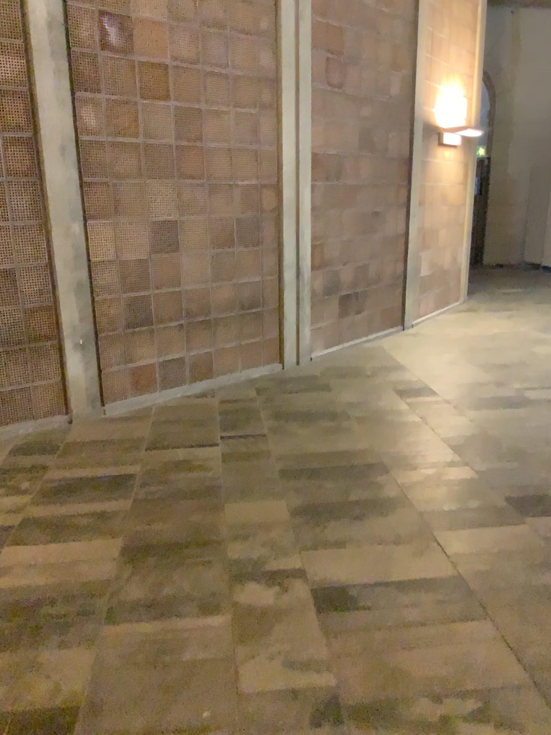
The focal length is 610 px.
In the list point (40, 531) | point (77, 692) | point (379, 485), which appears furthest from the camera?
point (379, 485)

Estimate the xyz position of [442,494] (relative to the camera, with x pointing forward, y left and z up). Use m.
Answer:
(3.03, -0.84, -0.67)

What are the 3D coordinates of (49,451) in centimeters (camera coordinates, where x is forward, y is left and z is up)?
(366, 136, -55)

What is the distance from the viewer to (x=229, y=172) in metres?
4.61

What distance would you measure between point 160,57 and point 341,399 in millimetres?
2655

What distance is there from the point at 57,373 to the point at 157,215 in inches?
50.8

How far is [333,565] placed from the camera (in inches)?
96.7

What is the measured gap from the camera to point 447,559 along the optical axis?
248cm

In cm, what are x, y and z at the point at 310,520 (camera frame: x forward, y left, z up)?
(281, -16, -74)

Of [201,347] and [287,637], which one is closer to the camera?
[287,637]

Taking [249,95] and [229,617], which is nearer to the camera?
[229,617]

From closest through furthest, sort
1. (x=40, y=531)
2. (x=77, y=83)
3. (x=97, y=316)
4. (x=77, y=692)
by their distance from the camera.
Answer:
(x=77, y=692), (x=40, y=531), (x=77, y=83), (x=97, y=316)

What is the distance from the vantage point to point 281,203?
498 cm

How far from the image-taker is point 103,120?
3889mm

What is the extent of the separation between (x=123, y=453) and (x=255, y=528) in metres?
1.17

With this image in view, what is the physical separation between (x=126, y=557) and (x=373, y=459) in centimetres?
151

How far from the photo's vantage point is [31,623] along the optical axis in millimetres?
2154

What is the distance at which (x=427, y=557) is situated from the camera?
250cm

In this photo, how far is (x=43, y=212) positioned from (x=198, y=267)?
122cm

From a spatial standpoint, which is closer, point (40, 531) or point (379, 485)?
point (40, 531)

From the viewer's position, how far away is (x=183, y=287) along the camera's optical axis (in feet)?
14.9

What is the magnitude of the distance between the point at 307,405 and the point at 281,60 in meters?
2.69

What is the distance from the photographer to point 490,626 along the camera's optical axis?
2092 mm
